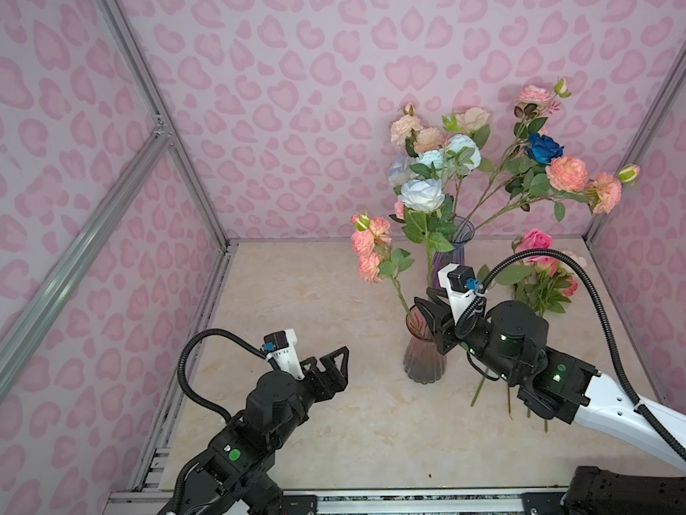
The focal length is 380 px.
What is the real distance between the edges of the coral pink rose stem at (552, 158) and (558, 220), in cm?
12.2
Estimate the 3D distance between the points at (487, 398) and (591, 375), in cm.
42.9
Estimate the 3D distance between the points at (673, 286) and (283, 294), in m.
1.00
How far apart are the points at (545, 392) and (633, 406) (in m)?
0.10
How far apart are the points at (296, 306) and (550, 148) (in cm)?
74.2
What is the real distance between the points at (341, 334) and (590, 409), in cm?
65.9
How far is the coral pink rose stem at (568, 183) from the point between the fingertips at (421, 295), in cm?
33.3
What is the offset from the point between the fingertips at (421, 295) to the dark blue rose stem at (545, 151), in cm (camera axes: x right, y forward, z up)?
24.7, 7.0, 27.6
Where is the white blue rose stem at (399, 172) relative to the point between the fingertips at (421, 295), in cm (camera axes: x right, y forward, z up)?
-3.4, 14.7, 25.4
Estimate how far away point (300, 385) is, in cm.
65.3
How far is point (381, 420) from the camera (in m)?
0.87
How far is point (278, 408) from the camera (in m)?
0.55
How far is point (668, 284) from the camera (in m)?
0.94
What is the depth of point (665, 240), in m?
0.96
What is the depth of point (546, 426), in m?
0.86
